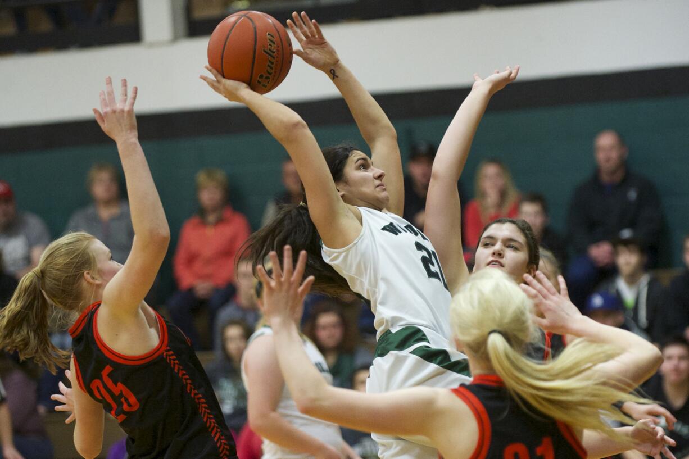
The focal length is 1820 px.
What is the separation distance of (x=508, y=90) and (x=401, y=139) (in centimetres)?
111

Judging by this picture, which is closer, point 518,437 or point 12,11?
point 518,437

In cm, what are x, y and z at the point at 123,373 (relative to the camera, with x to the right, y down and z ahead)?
(-74, 48, 611)

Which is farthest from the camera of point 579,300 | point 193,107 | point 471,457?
point 193,107

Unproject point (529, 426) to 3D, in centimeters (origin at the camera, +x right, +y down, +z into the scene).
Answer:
(50, 54, 496)

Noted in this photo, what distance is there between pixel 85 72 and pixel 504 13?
4356mm

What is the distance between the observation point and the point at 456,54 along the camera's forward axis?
16.6m

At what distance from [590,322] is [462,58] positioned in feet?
37.0

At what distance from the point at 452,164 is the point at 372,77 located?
9.53 metres

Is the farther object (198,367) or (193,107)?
(193,107)

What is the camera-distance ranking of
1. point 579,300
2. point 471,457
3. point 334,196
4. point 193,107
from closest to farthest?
1. point 471,457
2. point 334,196
3. point 579,300
4. point 193,107

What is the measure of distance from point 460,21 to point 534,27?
0.70 meters

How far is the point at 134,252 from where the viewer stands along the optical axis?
584 cm

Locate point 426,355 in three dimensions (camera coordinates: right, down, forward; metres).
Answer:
(0.29, 0.44, 6.37)

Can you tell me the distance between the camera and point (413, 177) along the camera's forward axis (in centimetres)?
1611

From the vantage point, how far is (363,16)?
17.3 metres

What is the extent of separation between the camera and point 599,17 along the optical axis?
53.0ft

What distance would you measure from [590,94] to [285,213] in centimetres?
958

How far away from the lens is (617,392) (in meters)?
4.97

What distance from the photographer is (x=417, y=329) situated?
6.48 metres

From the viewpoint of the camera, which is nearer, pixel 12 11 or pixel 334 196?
pixel 334 196

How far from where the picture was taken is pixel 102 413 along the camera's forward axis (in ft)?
22.3

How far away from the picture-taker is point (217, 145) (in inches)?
703
